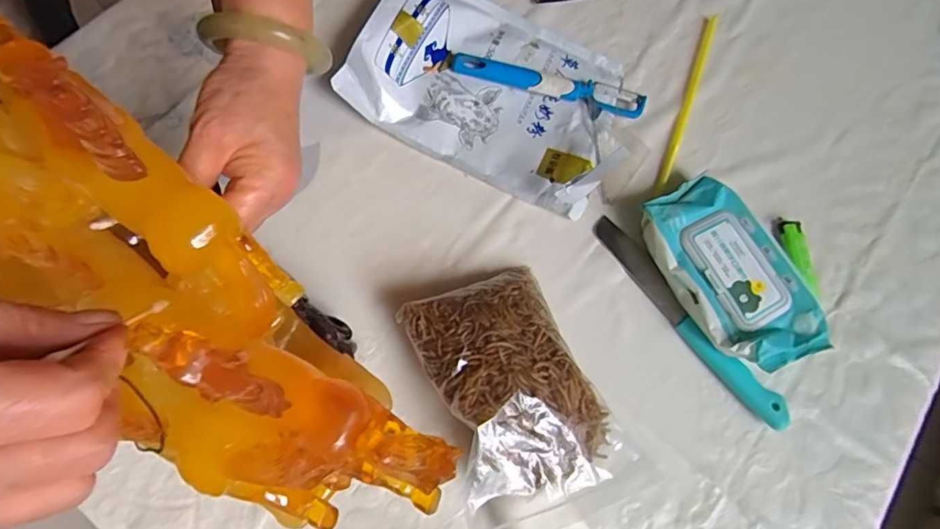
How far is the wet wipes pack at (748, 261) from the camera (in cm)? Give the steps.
Opposite edges: (673, 189), (794, 362)
Real span parallel to the image plane ≈ 17.6 cm
Apparent span = √((794 - 673)² + (362 - 189)²) = 211 px
Focal length ≈ 530 px
Depth = focal length × real span / apparent span = 530 × 17.6 / 211 = 44.2 cm
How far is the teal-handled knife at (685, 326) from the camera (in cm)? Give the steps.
Opposite edges: (596, 221), (785, 426)
Real span parallel to the image plane ≈ 23.1 cm
Apparent span = √((785 - 596)² + (426 - 221)²) = 279 px
Depth = focal length × real span / apparent span = 530 × 23.1 / 279 = 43.9 cm
